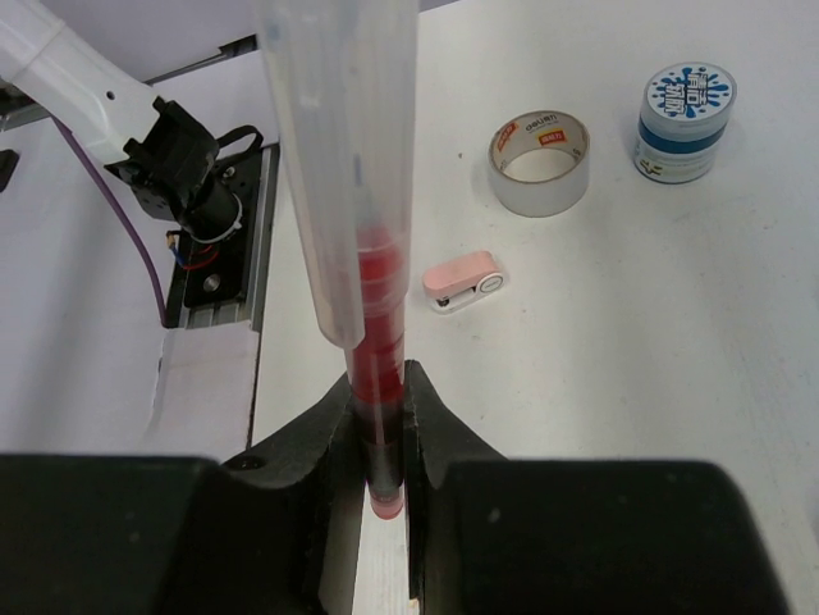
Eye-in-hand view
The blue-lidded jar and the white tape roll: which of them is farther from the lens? Between the blue-lidded jar and the white tape roll, the object deeper in the scene is the white tape roll.
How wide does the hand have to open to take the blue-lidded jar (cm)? The estimated width of the blue-lidded jar is 6.2 cm.
